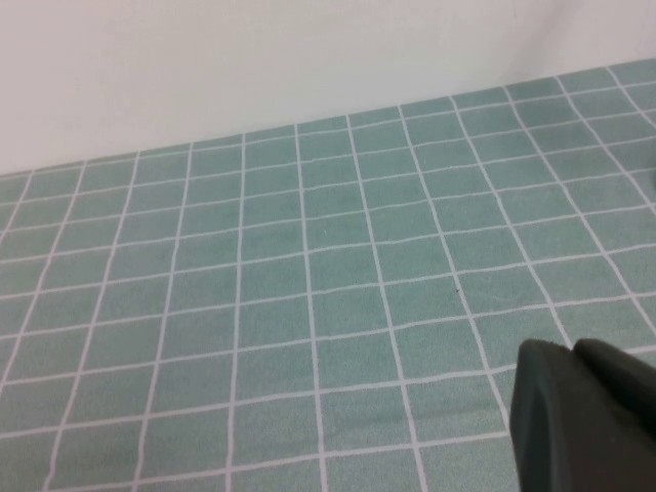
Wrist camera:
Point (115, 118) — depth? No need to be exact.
58cm
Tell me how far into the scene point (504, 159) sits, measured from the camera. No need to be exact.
52cm
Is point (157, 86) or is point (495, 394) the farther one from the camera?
point (157, 86)
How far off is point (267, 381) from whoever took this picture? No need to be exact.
38cm
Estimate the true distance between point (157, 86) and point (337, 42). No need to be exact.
17cm
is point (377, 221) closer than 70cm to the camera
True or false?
true
